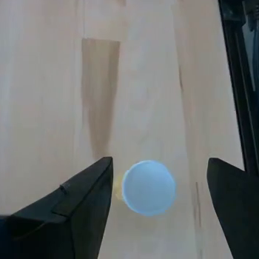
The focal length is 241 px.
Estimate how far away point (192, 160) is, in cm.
19.3
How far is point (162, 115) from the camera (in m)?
0.195
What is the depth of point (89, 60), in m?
0.191
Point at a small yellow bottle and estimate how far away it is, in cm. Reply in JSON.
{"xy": [145, 188], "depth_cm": 11.2}
